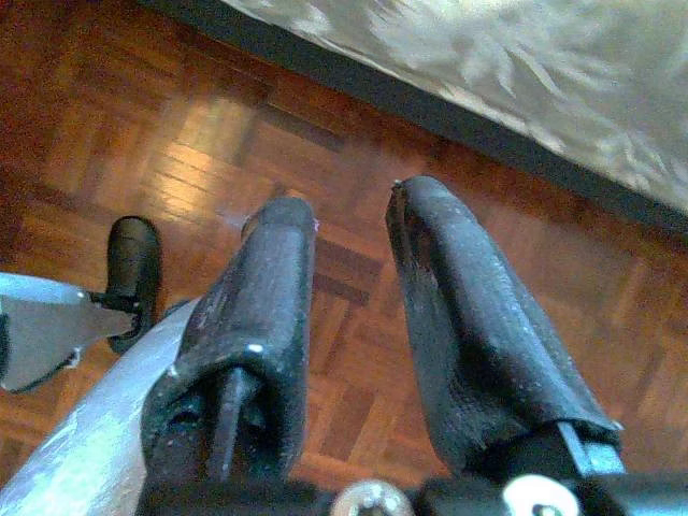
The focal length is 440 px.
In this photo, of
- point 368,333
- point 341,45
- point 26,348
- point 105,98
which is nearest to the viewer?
point 26,348

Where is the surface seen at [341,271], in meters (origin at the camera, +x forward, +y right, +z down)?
(0.705, 0.000, 0.028)

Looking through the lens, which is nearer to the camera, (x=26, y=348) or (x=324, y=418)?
(x=26, y=348)

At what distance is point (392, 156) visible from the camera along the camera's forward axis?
0.686 meters

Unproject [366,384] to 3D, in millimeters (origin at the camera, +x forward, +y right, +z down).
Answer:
(749, 43, 227)

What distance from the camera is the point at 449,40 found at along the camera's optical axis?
40.9 cm

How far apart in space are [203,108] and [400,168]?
12.31 inches

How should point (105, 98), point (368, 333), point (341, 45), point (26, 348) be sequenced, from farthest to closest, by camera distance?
point (368, 333)
point (105, 98)
point (341, 45)
point (26, 348)

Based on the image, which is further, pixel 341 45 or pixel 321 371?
pixel 321 371

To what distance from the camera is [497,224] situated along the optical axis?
0.736 m

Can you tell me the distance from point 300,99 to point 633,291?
27.75 inches

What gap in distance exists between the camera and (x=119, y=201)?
63.2 centimetres

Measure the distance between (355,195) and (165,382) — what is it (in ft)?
2.075

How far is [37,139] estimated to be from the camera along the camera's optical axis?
605mm

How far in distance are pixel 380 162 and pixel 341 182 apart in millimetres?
69

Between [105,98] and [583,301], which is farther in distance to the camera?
[583,301]

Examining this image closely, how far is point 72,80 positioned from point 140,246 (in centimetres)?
24.9

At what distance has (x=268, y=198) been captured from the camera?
664 millimetres

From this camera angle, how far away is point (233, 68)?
0.629 metres

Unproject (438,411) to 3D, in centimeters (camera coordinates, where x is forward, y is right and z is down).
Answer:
(6.8, 1.5, 2.5)

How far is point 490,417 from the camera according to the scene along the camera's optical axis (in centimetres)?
6.2

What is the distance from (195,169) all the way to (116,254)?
0.168 meters

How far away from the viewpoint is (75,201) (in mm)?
624
